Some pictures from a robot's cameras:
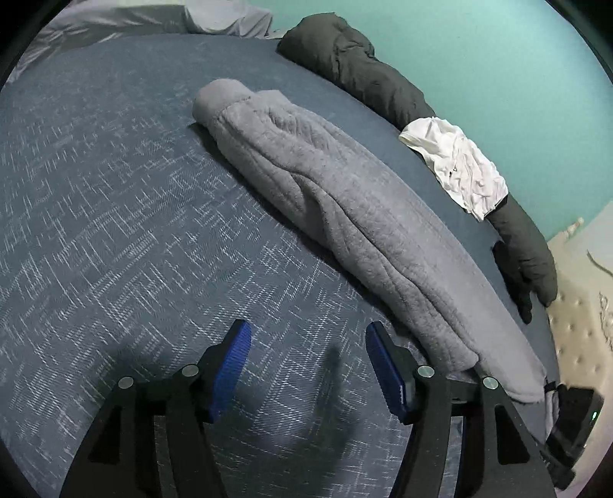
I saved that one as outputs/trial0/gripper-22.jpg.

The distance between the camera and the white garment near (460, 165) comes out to 0.621 meters.
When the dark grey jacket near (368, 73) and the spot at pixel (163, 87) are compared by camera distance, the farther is the dark grey jacket near (368, 73).
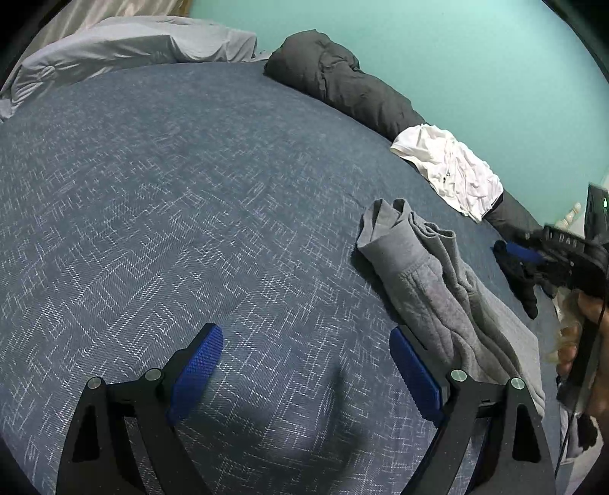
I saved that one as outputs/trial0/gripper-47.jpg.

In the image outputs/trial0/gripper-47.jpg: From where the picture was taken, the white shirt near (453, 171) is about 0.634 meters away.
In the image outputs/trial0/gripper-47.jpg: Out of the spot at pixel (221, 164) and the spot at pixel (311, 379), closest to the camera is the spot at pixel (311, 379).
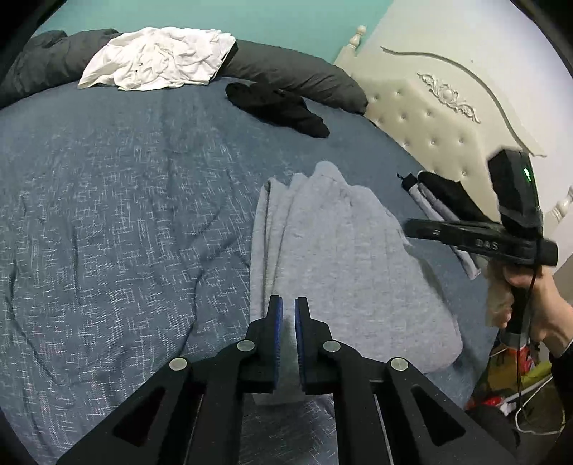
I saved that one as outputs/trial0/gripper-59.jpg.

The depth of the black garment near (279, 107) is 0.459 meters.
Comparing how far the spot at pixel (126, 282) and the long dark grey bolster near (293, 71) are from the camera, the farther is the long dark grey bolster near (293, 71).
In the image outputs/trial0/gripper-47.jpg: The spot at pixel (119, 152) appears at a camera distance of 0.167 meters.
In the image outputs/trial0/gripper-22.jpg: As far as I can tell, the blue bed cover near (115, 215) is 0.106 meters from the camera.
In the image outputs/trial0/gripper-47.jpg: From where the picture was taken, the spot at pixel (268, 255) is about 0.190 meters away.
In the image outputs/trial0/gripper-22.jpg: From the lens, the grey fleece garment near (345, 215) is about 0.160 meters away.
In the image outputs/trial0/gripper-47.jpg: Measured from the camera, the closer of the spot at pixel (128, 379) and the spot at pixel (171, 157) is the spot at pixel (128, 379).
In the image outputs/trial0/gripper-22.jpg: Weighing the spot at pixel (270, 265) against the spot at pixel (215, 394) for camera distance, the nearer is the spot at pixel (215, 394).
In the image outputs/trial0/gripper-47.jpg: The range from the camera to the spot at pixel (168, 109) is 0.256 meters.
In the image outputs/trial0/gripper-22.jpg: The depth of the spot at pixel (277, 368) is 0.123 meters.
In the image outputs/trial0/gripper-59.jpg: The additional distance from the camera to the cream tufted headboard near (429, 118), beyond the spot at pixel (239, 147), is 0.361 meters.
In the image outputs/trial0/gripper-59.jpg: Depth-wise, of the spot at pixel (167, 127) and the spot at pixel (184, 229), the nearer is the spot at pixel (184, 229).
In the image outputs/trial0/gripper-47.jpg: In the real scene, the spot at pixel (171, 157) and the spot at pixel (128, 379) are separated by 0.209 meters, point to point.
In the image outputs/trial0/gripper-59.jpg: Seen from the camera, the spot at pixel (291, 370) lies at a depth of 0.132 meters.
